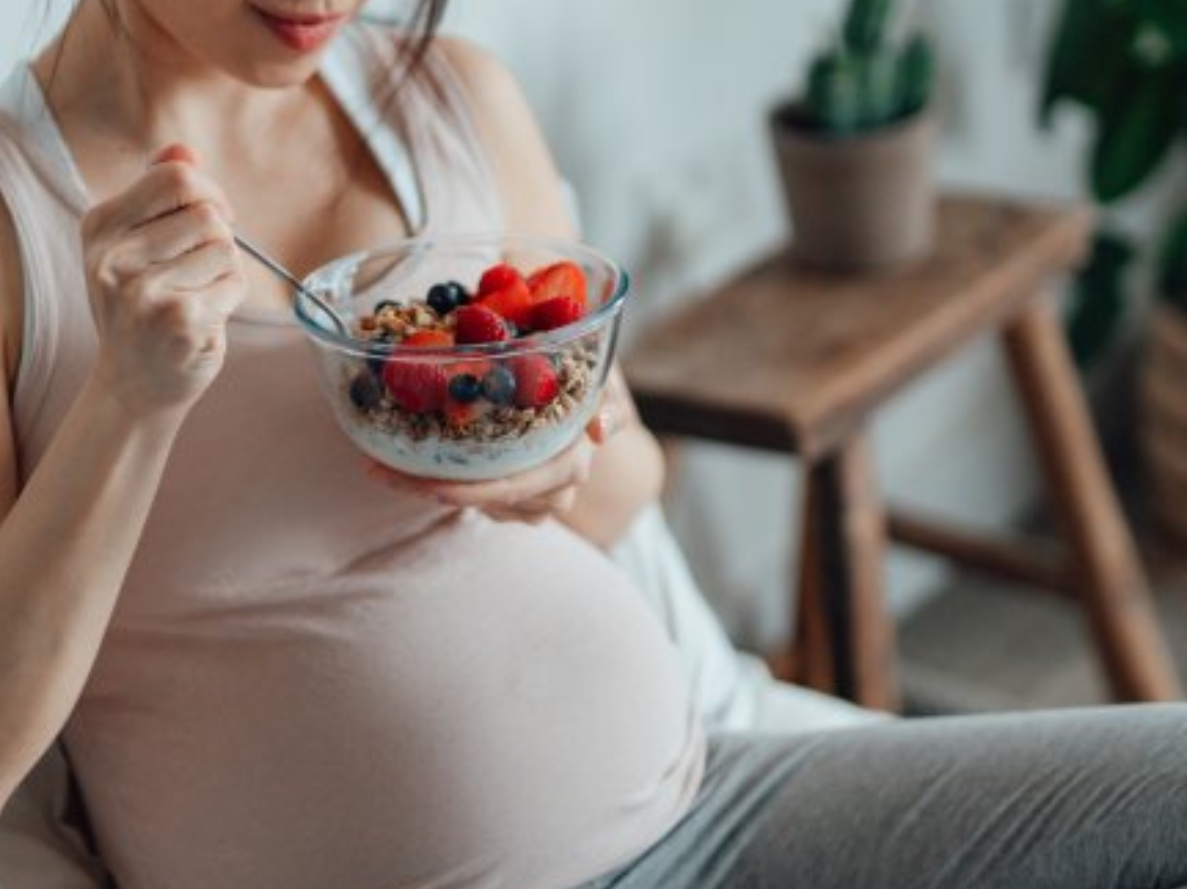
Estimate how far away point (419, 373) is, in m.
1.118
